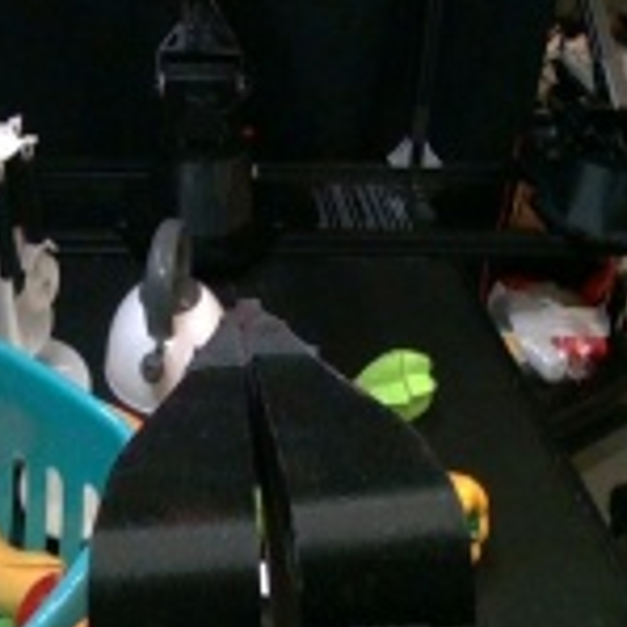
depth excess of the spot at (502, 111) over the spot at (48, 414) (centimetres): 67.6
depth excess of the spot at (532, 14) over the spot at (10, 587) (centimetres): 61.1
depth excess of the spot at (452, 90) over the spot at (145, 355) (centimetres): 50.1
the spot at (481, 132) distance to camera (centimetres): 107.3
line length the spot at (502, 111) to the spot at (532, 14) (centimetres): 11.8
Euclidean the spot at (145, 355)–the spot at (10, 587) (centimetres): 17.0
